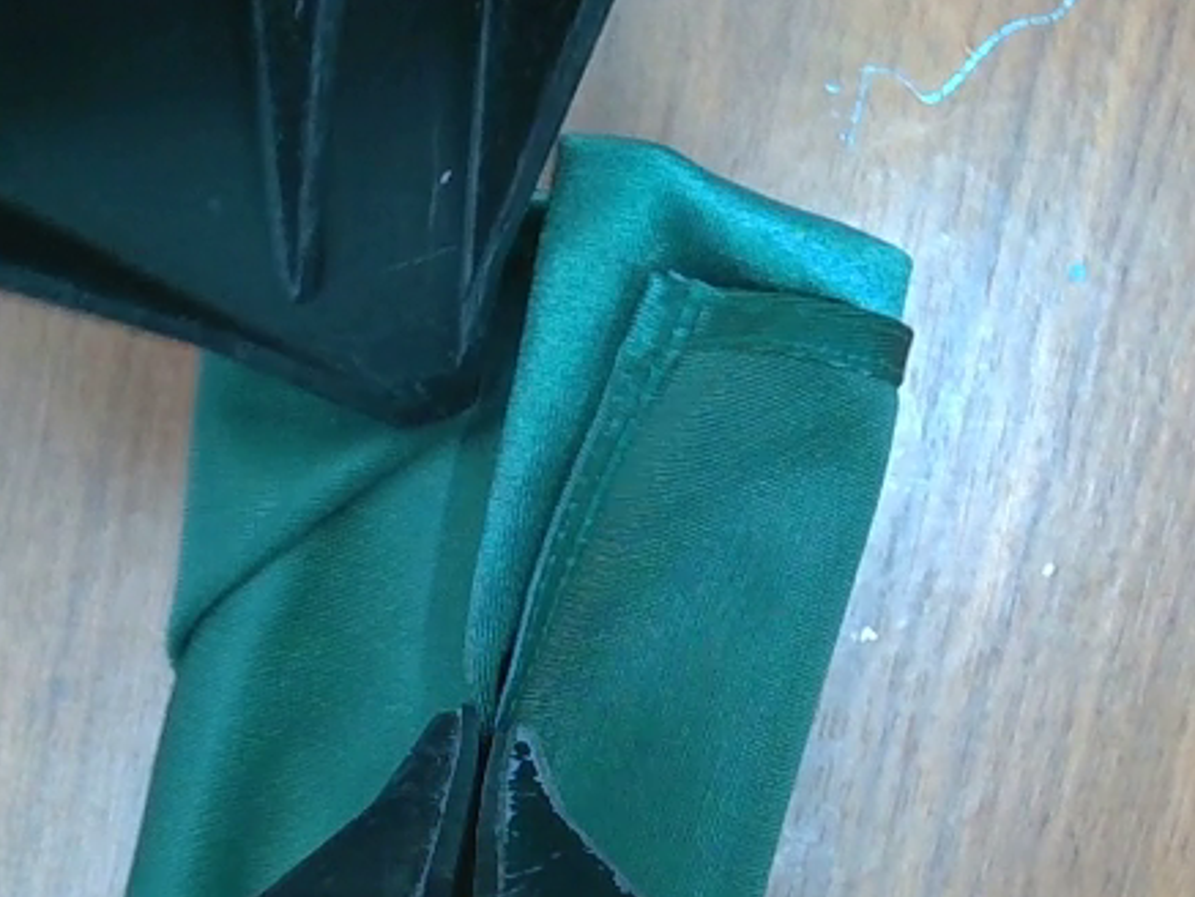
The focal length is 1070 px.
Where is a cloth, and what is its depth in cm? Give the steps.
Location: (611, 559)
Edges: (186, 510), (843, 604)
Span in pixels = √((843 − 186)² + (604 − 510)²) = 664 px
Physical span ≈ 10.0 cm
Distance from the camera = focal length × physical span / span in pixels = 1070 × 10.0 / 664 = 16.1 cm
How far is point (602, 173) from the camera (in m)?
0.150
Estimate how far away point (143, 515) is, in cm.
16.9
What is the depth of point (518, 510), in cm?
14.8
